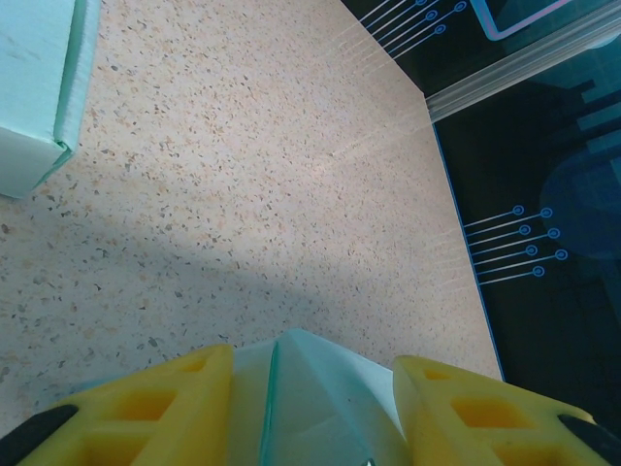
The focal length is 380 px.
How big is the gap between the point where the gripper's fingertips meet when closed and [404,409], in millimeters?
23

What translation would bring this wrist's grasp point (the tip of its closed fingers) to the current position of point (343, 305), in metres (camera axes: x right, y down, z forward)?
(0.025, 0.024, 0.208)

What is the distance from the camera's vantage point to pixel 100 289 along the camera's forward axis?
0.16 meters

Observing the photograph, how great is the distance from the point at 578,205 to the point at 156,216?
2.156 ft

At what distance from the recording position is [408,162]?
541 mm

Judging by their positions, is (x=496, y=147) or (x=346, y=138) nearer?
(x=346, y=138)

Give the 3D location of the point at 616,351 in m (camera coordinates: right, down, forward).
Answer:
(0.445, 0.174, 0.544)

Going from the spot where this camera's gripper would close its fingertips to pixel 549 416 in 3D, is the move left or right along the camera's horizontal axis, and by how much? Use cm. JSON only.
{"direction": "right", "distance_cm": 3.8}

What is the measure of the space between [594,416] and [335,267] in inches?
20.47

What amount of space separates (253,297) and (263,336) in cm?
2.4

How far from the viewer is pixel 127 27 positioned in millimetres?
213

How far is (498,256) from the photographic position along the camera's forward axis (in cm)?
66.6

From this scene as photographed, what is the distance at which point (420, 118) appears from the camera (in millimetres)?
670

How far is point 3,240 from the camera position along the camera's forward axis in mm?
138

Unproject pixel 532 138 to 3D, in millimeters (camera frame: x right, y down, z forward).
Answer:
(392, -166, 663)

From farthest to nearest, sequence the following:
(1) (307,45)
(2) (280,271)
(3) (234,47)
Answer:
(1) (307,45)
(3) (234,47)
(2) (280,271)

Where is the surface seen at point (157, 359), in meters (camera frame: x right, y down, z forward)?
(-0.069, 0.057, 0.170)

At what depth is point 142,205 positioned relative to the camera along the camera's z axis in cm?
18.7

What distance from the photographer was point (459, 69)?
0.70 metres

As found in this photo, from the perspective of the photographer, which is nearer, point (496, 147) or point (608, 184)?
point (608, 184)

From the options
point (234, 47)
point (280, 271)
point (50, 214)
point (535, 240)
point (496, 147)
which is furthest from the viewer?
point (496, 147)

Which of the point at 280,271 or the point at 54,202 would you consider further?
the point at 280,271

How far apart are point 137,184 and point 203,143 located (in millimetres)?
59

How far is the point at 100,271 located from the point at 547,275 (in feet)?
2.17

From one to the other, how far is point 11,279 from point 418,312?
363mm

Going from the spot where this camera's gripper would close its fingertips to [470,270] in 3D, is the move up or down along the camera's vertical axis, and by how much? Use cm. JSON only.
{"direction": "down", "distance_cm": 2.9}

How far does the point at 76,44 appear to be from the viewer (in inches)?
5.43
